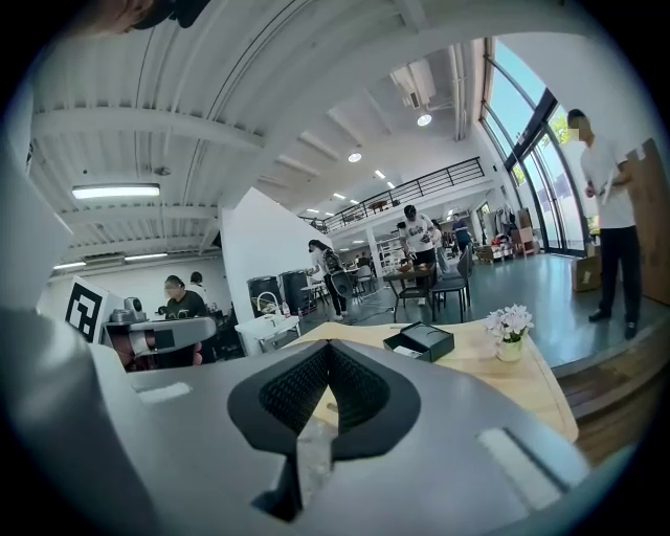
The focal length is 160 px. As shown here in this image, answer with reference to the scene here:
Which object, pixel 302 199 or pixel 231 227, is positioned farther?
pixel 302 199

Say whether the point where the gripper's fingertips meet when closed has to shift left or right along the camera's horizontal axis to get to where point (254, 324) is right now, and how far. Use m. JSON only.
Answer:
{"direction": "left", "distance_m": 0.883}

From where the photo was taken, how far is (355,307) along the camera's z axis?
3.184 meters

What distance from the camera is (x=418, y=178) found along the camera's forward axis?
5.249 m

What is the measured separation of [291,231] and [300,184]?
533.4 cm

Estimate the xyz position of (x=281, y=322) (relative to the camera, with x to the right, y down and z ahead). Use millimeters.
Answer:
(-537, 604, 1523)

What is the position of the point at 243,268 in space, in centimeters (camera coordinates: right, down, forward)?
(-153.6, 7.6, 248.9)

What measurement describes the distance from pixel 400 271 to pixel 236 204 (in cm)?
277.7

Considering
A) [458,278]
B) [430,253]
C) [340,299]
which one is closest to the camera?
[458,278]

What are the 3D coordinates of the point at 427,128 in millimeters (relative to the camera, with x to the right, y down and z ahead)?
(3684, -5325, 4506)

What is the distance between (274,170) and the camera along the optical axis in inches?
255.85

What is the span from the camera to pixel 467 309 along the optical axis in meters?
1.641

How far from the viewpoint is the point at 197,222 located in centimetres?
282.7

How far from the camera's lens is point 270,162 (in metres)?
1.628

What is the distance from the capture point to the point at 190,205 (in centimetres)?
219.1

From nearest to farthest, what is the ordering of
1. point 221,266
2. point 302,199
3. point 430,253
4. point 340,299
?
point 430,253 → point 340,299 → point 221,266 → point 302,199

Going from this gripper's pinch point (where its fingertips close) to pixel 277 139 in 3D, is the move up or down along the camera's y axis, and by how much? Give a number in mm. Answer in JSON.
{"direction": "up", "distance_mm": 1346}

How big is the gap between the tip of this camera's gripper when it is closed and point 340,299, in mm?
2674

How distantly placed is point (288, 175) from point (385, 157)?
15.385 feet

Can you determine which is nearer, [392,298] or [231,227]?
[231,227]

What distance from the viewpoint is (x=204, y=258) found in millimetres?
4364

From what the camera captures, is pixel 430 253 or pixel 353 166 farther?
pixel 353 166

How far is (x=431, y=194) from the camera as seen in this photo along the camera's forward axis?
497.1 cm

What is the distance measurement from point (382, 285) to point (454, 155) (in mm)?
5652

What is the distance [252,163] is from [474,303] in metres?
3.392

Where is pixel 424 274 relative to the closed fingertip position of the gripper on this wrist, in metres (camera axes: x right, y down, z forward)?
(1.046, 0.070, 1.555)

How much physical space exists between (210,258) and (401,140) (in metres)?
8.489
